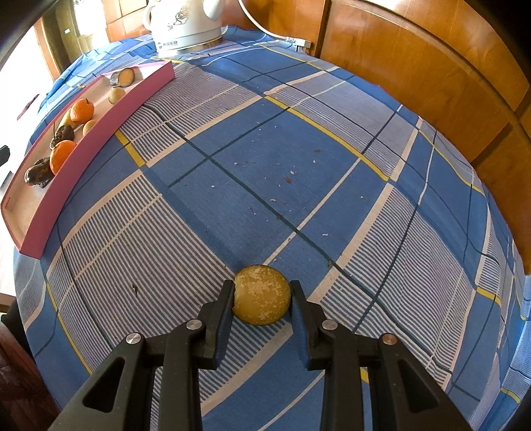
**How far is it from the cloth near <268, 154> over to the round yellow fruit near <262, 293>? (Unit: millimetres)**
About 120 millimetres.

**Is the round yellow fruit near <262, 293>'s width bigger than 60 millimetres?**
No.

